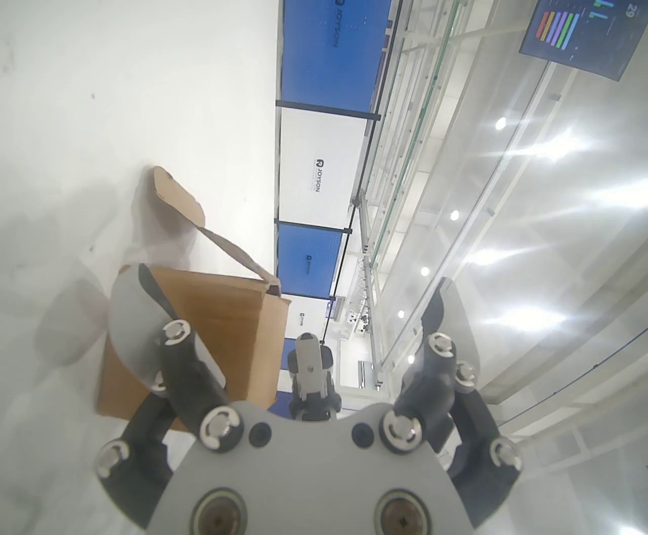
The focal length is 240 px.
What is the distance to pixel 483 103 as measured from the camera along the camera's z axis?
4.576 metres

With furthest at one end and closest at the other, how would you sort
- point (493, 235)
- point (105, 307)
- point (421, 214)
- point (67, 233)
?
point (421, 214) > point (493, 235) > point (105, 307) > point (67, 233)

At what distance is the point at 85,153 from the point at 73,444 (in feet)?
0.453

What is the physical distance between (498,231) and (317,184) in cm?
370.5

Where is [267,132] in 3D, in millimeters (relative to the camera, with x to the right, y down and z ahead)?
(-77, -217, 388)

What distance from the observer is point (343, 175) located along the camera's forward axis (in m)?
2.916

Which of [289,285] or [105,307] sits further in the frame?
[289,285]

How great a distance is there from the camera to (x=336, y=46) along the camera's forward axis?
2.203 metres

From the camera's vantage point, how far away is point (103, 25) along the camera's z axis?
0.089 m

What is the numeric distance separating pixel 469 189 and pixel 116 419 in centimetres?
620.8

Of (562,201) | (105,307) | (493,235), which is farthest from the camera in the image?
(493,235)

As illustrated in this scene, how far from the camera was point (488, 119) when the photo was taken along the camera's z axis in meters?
4.555

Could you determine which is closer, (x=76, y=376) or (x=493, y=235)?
(x=76, y=376)

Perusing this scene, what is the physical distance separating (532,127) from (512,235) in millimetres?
1750

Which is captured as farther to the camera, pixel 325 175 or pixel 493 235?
pixel 493 235

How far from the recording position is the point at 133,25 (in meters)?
0.104

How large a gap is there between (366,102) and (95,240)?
2910mm

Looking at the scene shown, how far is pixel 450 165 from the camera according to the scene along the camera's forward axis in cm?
565.8

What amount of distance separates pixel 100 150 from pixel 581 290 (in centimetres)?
491.0

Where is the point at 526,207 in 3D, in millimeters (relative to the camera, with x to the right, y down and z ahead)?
(3538, -995, 3880)

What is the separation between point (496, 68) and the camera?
13.586ft

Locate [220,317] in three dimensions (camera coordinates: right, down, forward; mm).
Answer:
(-57, 31, 147)

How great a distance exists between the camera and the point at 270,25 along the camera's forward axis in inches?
11.89
